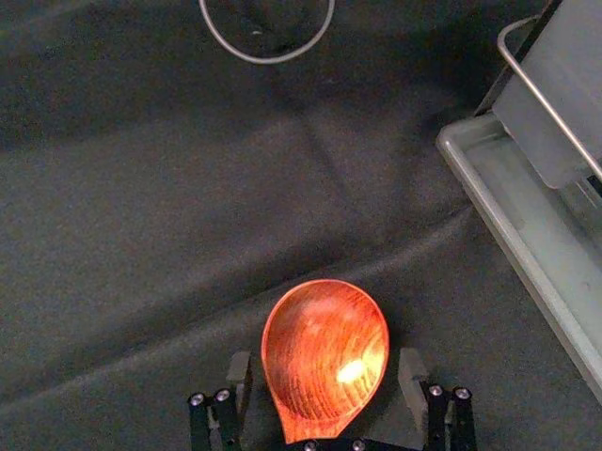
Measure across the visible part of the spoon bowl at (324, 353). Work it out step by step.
Physical size ≈ 6.3 cm
Opposite edges: (263, 367), (389, 349)
Size in pixels = √((389 - 263)² + (367 - 349)²) = 127 px
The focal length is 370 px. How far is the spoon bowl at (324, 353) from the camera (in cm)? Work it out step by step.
Distance = focal length · physical size / size in pixels = 370 · 6.3 / 127 = 18.4 cm
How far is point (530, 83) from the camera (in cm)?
17.1
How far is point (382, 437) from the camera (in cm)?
18.7
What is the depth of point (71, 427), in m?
0.193
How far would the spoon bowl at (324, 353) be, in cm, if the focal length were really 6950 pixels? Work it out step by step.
Distance = focal length · physical size / size in pixels = 6950 · 6.3 / 127 = 344.8 cm
